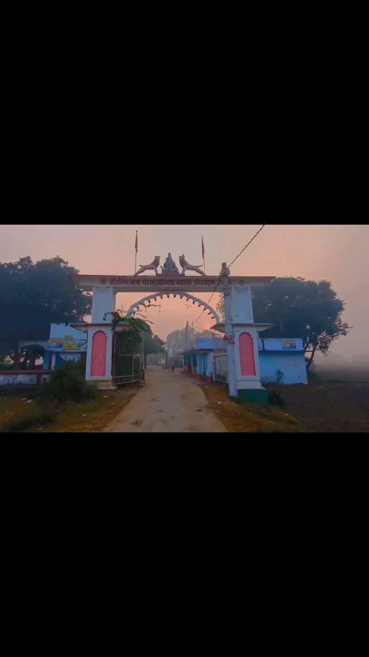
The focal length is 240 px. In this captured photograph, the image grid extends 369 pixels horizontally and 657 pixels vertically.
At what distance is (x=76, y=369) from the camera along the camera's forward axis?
713 cm

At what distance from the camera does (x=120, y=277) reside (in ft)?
25.3

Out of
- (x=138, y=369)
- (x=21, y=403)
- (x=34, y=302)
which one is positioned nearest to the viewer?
(x=21, y=403)

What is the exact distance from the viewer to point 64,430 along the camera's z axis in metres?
4.07

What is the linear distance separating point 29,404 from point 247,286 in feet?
23.0

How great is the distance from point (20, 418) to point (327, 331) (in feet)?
56.7

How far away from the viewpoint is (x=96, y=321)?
760 cm

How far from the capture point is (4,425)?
427 cm

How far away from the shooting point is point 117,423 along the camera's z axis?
458 cm

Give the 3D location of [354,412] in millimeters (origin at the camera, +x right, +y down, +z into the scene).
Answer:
(6060, 2994, 8602)

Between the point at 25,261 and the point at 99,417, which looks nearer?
the point at 99,417

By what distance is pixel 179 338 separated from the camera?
66.2 m

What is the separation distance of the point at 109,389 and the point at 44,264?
1119 cm

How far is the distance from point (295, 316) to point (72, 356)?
13659 millimetres

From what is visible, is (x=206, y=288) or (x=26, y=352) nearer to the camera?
(x=206, y=288)

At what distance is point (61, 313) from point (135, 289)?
8.71 m

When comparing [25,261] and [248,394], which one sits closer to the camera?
[248,394]

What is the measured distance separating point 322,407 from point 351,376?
1562cm

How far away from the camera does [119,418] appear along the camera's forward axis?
4.95 metres

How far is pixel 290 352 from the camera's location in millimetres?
12438

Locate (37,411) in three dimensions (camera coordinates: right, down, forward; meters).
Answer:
(-3.10, 1.76, 5.09)

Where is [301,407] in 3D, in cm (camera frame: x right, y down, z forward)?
(428, 289, 884)

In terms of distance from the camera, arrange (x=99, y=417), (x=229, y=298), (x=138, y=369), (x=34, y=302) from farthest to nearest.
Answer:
(x=34, y=302) → (x=138, y=369) → (x=229, y=298) → (x=99, y=417)
